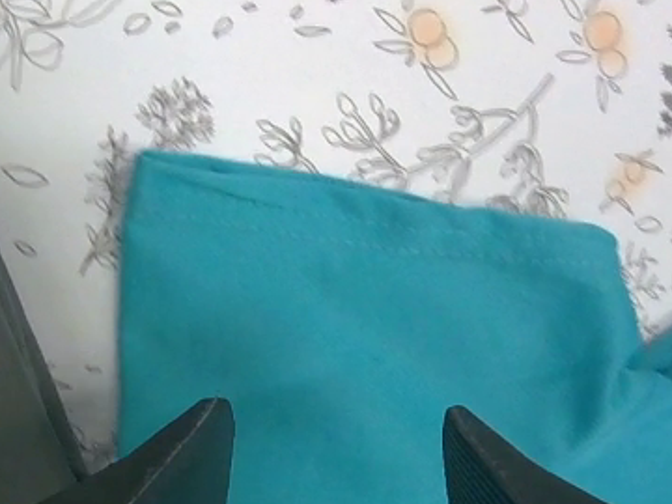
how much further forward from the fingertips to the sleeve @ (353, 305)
Roughly 5.3 centimetres
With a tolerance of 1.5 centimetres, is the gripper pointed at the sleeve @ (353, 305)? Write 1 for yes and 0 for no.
0
